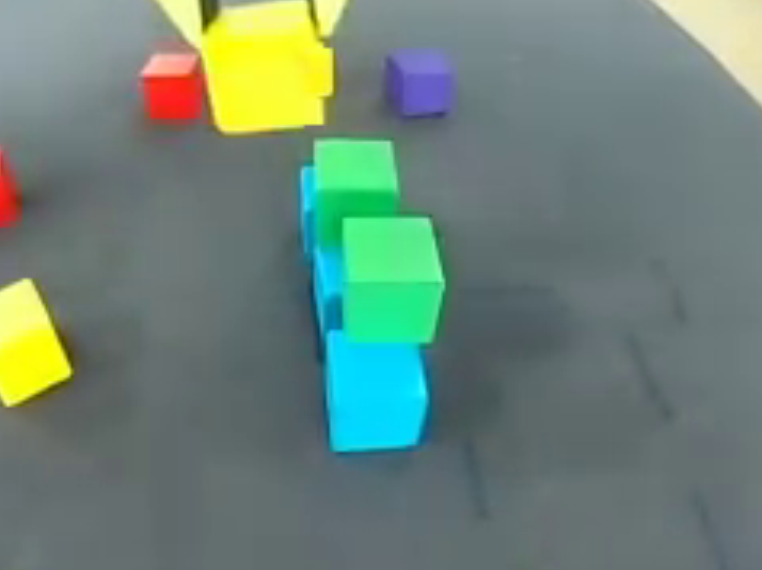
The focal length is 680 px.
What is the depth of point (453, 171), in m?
0.33
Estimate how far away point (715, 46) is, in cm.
212.7
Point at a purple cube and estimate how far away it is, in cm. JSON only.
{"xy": [414, 75], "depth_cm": 34.3}
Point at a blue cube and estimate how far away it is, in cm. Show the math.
Location: (372, 379)
Opposite edges: (374, 345), (380, 450)
Apparent size = √((380 - 374)² + (450 - 345)²) = 105 px
Actual size ≈ 3.6 cm
Distance from the camera = focal length · actual size / apparent size = 680 · 3.6 / 105 = 23.3 cm
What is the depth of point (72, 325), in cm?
27.2
